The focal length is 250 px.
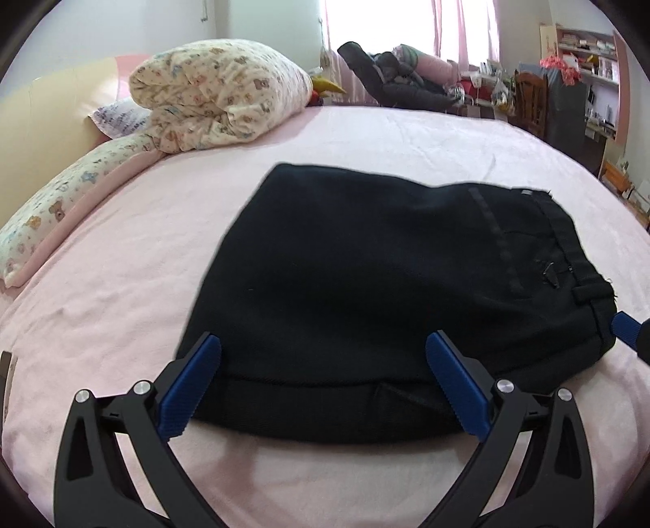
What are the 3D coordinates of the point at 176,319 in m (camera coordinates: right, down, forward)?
(-0.118, 0.042, 0.172)

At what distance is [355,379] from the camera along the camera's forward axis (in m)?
0.101

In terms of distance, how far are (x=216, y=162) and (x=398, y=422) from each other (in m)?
0.564

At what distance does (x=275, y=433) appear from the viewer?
0.310 feet

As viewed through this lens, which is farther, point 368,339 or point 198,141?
point 198,141

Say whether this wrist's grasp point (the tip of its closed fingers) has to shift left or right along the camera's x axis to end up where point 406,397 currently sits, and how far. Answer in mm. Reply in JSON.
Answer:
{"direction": "right", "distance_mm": 35}

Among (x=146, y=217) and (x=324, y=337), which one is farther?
(x=146, y=217)

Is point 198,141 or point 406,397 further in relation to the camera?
point 198,141

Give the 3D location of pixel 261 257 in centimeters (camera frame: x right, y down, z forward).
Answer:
(-3.8, -0.6, 14.8)

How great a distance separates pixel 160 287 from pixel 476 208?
299 mm

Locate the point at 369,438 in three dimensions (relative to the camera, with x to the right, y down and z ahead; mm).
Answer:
(19, 75, 89)

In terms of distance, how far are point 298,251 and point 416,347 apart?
0.086 metres

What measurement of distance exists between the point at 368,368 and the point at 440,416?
0.135ft

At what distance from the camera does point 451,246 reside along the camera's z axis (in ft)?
0.518

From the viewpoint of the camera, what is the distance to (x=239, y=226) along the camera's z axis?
6.76 inches

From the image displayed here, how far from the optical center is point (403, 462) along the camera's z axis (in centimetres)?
8.8

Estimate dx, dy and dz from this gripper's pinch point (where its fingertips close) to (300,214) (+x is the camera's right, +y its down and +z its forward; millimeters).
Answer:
(-16, -71, 42)

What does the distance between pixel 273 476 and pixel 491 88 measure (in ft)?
7.930

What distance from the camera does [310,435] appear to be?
9.2 cm

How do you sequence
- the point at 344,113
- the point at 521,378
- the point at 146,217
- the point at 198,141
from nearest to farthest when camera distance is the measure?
the point at 521,378 < the point at 146,217 < the point at 198,141 < the point at 344,113

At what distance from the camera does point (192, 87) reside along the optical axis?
50.0 centimetres

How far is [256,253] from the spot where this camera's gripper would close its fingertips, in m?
0.063

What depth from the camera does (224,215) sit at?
11.65 inches

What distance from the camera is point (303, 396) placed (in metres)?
0.099

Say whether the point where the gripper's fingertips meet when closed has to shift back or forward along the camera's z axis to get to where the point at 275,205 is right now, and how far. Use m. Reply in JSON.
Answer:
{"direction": "forward", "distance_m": 0.051}

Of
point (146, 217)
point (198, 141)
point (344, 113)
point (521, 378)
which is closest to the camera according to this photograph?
point (521, 378)

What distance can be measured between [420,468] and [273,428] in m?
0.074
